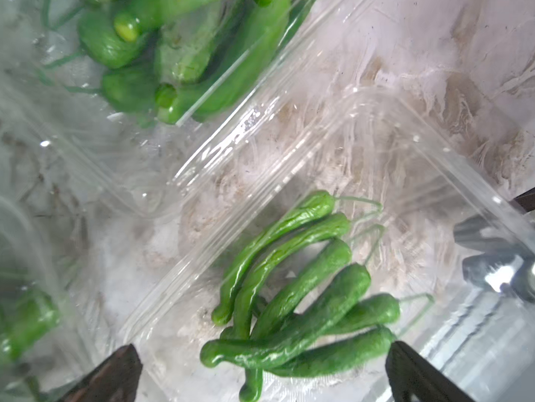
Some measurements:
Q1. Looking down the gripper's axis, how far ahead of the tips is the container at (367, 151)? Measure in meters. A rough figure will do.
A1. about 0.13 m

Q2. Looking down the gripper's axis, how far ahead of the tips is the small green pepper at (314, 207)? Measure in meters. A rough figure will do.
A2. about 0.08 m

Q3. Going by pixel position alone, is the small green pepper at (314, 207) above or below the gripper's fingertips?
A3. above

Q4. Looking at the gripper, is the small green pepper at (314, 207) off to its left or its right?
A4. right

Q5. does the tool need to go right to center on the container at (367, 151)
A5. yes

